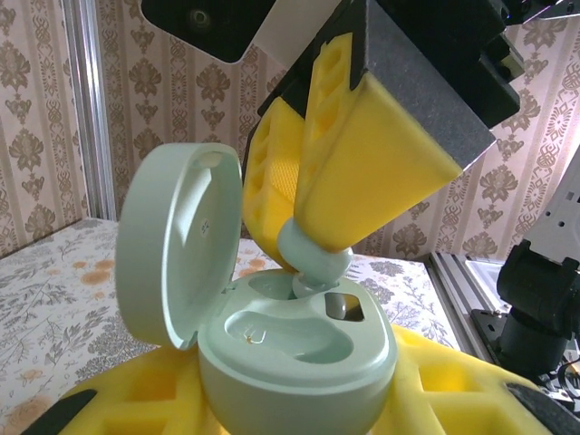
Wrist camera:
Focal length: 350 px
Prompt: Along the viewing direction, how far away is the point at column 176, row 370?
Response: ~7.2 centimeters

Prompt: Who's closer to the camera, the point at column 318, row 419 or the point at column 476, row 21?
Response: The point at column 318, row 419

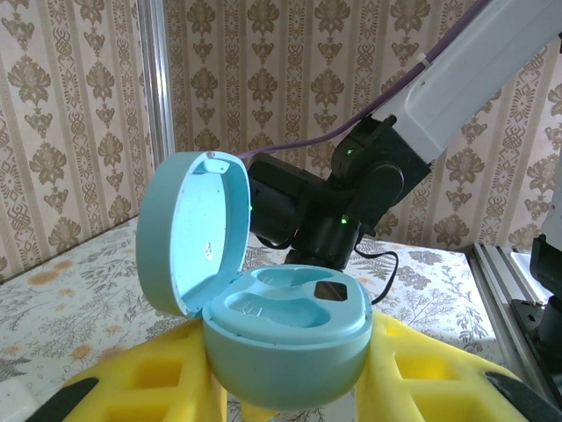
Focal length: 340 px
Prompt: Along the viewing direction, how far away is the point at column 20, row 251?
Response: ~56.0 centimeters

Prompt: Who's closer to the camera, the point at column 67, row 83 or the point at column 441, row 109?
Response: The point at column 441, row 109

